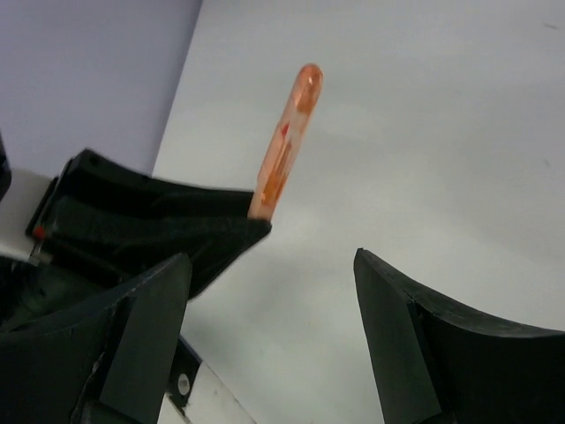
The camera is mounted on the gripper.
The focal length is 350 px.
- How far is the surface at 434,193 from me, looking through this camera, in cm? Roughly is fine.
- Somewhere near 30 cm.
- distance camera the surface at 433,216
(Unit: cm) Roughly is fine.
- Around 30 cm.
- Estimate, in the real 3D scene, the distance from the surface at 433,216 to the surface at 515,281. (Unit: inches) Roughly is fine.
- 3 in
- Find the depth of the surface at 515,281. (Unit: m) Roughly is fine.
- 0.25 m from the camera.
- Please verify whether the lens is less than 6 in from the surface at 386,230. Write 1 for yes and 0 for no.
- 0
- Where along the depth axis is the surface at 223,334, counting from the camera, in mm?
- Its depth is about 475 mm.
